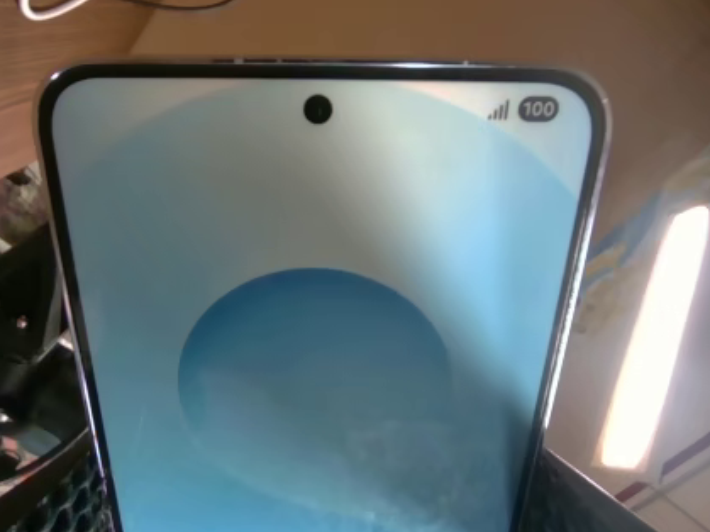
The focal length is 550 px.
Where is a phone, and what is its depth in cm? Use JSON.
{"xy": [321, 216], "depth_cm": 7.6}
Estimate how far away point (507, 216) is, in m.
0.076
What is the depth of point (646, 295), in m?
2.235
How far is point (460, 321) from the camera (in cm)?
8.2
